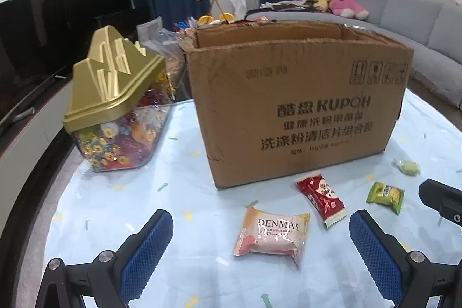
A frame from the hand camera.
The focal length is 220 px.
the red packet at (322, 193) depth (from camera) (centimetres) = 20
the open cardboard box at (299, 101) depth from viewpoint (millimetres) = 183
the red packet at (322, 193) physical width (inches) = 1
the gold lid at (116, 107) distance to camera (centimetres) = 20
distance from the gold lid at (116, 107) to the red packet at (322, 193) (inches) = 10
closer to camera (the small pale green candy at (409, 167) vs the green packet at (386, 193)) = green packet
